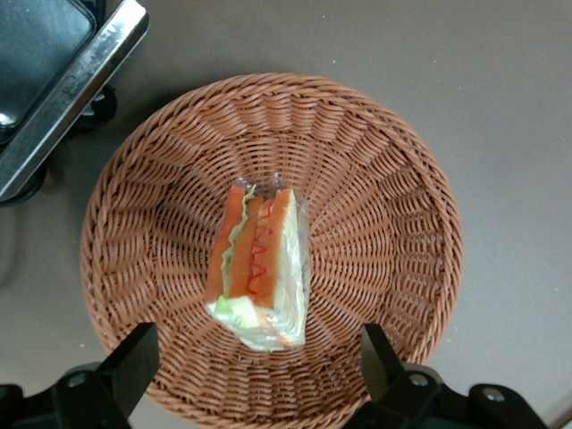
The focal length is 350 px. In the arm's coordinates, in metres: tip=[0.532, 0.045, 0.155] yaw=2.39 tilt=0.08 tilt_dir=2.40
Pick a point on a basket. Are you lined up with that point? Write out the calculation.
Basket: pixel (375, 179)
Where the gripper would land: (262, 312)
Offset right in the image ≈ 0.100 m
Offset up in the image ≈ 0.062 m
Image right, in the arm's axes = (cos(yaw), sin(yaw)) = (cos(2.39), sin(2.39)) = (-0.731, 0.683)
Image up, in the arm's axes = (-sin(yaw), cos(yaw)) = (-0.683, -0.731)
Move = offset right · image right + offset up · image up = 0.100 · (-0.731, 0.683) + 0.062 · (-0.683, -0.731) = (-0.115, 0.023) m
New position = tip + move = (0.532, 0.045) + (-0.115, 0.023) = (0.417, 0.068) m
Length of the move = √((-0.115)² + 0.023²) = 0.117 m
Lined up (within 0.02 m)? 0.117 ≥ 0.02, so no
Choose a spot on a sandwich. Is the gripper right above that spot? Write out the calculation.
Sandwich: pixel (260, 269)
Where the gripper would land: (262, 312)
Offset right in the image ≈ -0.001 m
Offset up in the image ≈ 0.017 m
Image right, in the arm's axes = (cos(yaw), sin(yaw)) = (cos(2.39), sin(2.39)) = (-0.731, 0.683)
Image up, in the arm's axes = (-sin(yaw), cos(yaw)) = (-0.683, -0.731)
Move = offset right · image right + offset up · image up = -0.001 · (-0.731, 0.683) + 0.017 · (-0.683, -0.731) = (-0.011, -0.013) m
New position = tip + move = (0.532, 0.045) + (-0.011, -0.013) = (0.521, 0.032) m
Length of the move = √((-0.011)² + (-0.013)²) = 0.017 m
Lined up (within 0.02 m)? 0.017 < 0.02, so yes
